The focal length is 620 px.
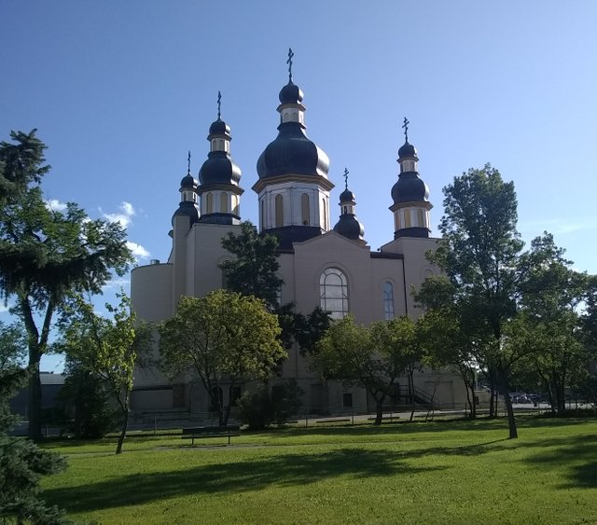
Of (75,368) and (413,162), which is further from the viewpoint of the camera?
(413,162)

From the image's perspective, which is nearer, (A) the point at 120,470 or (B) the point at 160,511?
(B) the point at 160,511

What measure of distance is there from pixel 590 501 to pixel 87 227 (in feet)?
70.7

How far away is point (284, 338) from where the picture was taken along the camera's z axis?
138 feet

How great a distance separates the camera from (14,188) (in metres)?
7.73

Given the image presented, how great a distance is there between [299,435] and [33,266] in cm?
2069

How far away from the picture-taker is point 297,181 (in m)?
53.6

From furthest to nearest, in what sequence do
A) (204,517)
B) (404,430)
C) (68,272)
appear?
(404,430) → (204,517) → (68,272)

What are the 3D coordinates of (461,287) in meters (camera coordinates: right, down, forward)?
(5.80, 0.90, 22.28)

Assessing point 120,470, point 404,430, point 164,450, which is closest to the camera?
point 120,470

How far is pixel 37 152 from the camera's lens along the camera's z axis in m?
10.2

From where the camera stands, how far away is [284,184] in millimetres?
53594

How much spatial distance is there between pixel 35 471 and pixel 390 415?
3541cm

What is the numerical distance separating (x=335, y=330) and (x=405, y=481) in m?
24.7

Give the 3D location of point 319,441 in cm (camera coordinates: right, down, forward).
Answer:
(77, 659, 2300)

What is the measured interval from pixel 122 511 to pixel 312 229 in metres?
44.1

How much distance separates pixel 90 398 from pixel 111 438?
89.0 inches

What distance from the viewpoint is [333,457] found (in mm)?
17297

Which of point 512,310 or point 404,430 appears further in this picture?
point 404,430

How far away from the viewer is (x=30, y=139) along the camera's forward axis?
10.3m

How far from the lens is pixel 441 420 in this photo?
36812 mm

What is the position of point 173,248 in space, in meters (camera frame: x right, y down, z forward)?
(-10.54, -1.18, 52.91)

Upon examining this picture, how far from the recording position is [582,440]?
20.1 meters
